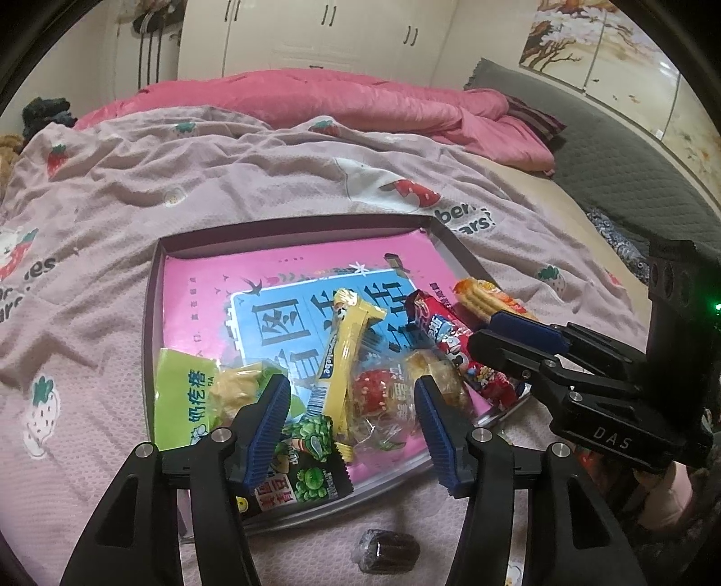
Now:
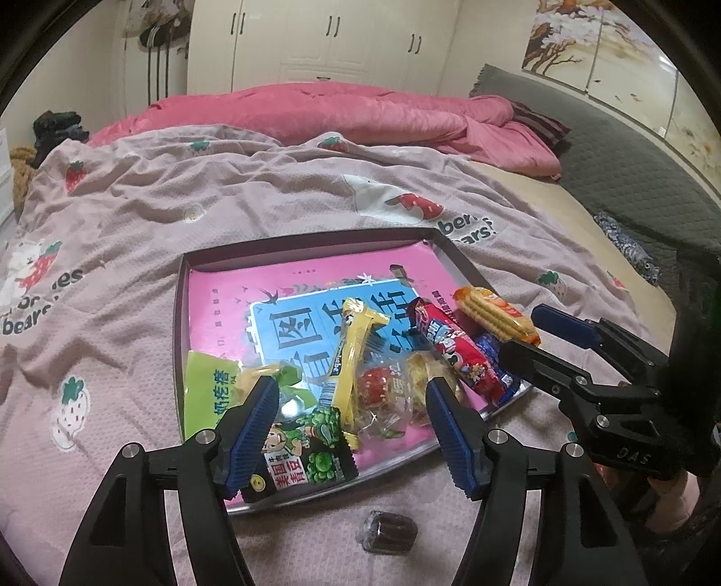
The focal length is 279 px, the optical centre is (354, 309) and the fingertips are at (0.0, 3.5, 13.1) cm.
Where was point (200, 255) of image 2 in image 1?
[177, 240]
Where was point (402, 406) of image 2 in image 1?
[404, 415]
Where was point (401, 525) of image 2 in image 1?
[402, 545]
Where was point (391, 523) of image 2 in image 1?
[391, 543]
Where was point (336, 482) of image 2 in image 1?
[328, 500]
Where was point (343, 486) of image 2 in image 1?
[337, 509]
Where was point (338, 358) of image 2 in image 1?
[329, 357]
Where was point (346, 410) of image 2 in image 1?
[339, 419]
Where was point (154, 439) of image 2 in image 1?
[125, 448]
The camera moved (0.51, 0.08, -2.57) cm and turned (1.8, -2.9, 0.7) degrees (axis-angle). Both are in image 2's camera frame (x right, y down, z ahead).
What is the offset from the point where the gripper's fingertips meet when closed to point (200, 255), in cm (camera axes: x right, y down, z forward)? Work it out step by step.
Match in image 1: (177, 240)
Lens distortion: too large to triangulate
Estimated depth ≈ 23.7 cm
Right of the camera ≈ -14.9 cm
Down from the camera ≈ -5.2 cm
From the fingertips = (right, down, depth) - fingertips = (-14.9, -5.2, 23.7) - (0.0, 3.5, 13.1) = (-14.9, -8.7, 10.6) cm
Is that point where the fingertips would close? no
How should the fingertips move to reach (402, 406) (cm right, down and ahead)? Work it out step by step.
Match in image 1: (404, 415)
Lens distortion: small
With the camera's turn undone = (404, 415) rotated by (-1.8, 2.9, -0.7) degrees = (421, 426)
Parallax in y = 426 - 406 = 20 px
Pixels from centre = 426 - 309 = 117 px
Depth = (focal length * move down - pixels from centre * move ahead) / parallax = (279 * 0.08 - 117 * (-2.57)) / 20 = (22.32 - (-300.69)) / 20 = 323.01 / 20 = 16.2 cm
Right of the camera ≈ 2.9 cm
Down from the camera ≈ 5.9 cm
From the fingertips = (right, down, depth) - fingertips = (2.9, 5.9, 16.2) - (0.0, 3.5, 13.1) = (2.9, 2.4, 3.1) cm
Is that point where the fingertips would close? no
